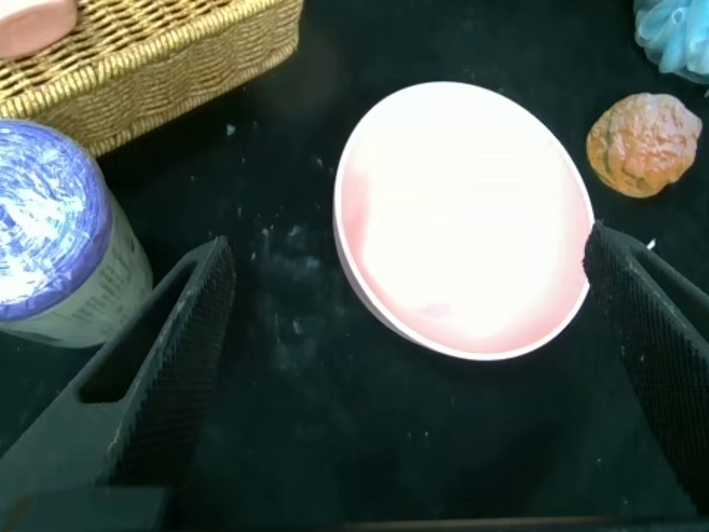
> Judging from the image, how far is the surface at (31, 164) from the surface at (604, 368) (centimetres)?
34
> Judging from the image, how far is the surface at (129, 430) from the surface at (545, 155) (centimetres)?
26
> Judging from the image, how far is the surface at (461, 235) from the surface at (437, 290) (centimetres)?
4
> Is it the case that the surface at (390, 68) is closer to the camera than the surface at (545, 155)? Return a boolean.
False
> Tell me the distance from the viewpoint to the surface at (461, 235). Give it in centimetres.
30
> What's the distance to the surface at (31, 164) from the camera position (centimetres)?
15
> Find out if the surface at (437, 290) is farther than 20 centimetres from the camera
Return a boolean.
True
